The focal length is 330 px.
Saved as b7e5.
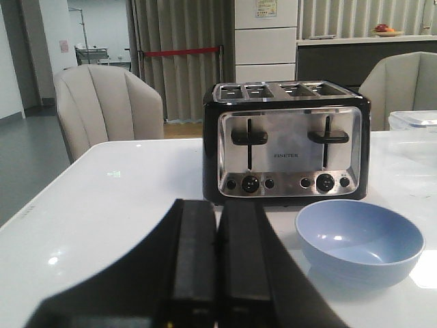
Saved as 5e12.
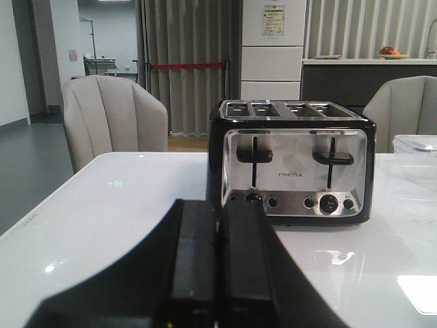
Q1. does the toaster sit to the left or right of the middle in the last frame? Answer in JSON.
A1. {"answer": "right"}

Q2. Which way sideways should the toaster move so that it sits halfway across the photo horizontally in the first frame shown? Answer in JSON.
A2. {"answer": "left"}

